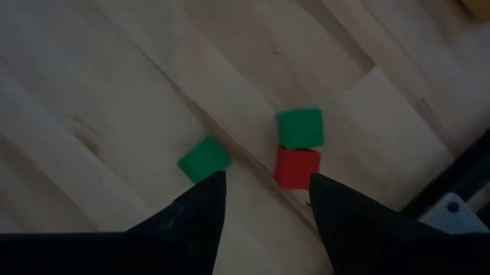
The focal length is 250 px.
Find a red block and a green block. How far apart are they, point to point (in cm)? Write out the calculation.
Red block: at (298, 161), depth ≈ 19.2 cm
Green block: at (208, 160), depth ≈ 20.2 cm
Gap across the image ≈ 7.1 cm
Depth gap = 20.2 − 19.2 = 1.0 cm
Straight-line distance = √(gap across the image² + depth gap²) = √(7.1² + 1.0²) = 7.2 cm
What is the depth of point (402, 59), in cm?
22.0
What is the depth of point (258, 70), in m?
0.21
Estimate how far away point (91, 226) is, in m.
0.22
